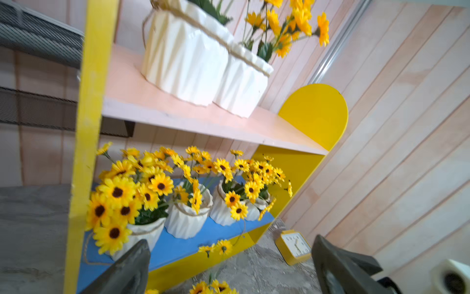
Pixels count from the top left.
**What would it take, sideways and vertically, for the arm to point at the twine at (214, 36)? Reply in plain English.**
In the plane at right angles to the fingers, the tool must move to align with the twine at (214, 36) by 0.6 in to the left and 4.3 in up.

**In the hand cam, gripper up or down to aim squarely at the blue board at (172, 249)? Reply in plain English.**
To line up on the blue board at (172, 249), the camera view shows the gripper should go down.

**Operator question: is the blue board at (172, 249) on the right of the gripper? Return a boolean.**
False

**how far in front of the tool tip is the blue board at (172, 249), along the approach
Reply in plain English.**
Projected onto the approach axis, the distance from the fingertips to the blue board at (172, 249) comes to 5.5 in.

**would 2 in of forward travel leave the gripper short of the twine at (214, 36)
Return a boolean.**
True

